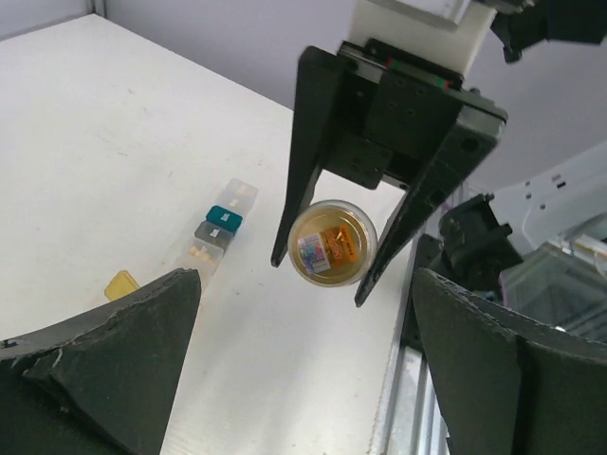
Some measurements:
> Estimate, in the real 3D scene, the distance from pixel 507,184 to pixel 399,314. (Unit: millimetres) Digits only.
405
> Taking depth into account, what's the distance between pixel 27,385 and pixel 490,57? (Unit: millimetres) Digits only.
686
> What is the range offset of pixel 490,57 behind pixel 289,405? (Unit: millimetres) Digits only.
225
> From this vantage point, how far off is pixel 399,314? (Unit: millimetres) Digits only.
464
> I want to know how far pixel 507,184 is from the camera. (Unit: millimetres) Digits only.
700
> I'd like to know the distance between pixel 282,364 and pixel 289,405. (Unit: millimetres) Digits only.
40
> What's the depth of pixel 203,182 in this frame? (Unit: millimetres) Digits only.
502
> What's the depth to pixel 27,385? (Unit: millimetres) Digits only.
59
